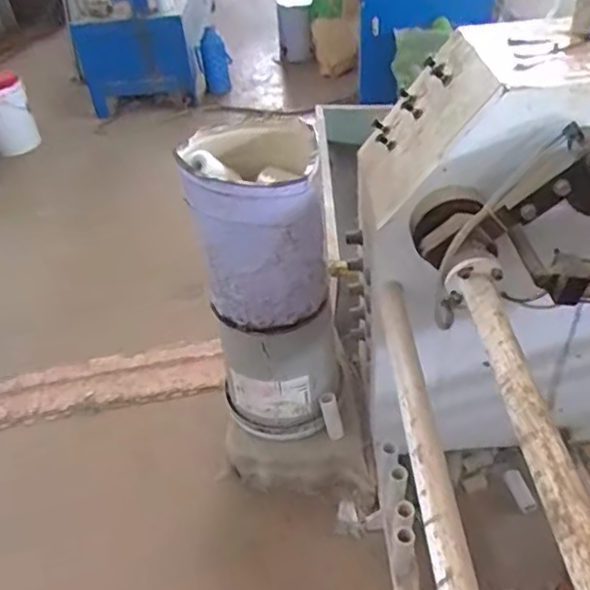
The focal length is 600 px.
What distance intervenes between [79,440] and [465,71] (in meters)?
1.576

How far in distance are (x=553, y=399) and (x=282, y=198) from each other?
34.14 inches

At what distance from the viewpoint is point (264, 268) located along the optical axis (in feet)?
3.983

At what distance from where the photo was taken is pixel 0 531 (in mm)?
1936

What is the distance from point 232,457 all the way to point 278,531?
235 mm

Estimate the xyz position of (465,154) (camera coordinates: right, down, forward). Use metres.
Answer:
(0.293, -0.241, 1.027)

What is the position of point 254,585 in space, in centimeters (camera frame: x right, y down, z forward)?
(-11.2, 80.1, 164.8)

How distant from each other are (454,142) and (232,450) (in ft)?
3.470

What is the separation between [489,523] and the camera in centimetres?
159.4

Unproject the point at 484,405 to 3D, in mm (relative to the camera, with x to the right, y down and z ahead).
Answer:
(465, 271, 1464)

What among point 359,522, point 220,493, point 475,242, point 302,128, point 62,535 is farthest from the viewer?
point 62,535

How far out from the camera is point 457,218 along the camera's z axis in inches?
40.39

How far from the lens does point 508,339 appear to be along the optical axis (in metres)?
0.838

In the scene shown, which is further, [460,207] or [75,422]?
[75,422]

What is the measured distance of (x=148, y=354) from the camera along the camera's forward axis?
7.051 feet

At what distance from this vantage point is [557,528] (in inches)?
25.01

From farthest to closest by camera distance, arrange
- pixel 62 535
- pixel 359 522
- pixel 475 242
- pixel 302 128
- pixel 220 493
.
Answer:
pixel 62 535 → pixel 220 493 → pixel 359 522 → pixel 302 128 → pixel 475 242

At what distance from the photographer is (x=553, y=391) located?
4.819ft

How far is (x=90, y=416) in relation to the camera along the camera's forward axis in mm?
1944

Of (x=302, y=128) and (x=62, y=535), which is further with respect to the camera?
(x=62, y=535)

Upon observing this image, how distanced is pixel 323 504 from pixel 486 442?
46.3 centimetres

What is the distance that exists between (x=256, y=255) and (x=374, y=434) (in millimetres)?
657

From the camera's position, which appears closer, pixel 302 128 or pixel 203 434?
pixel 302 128
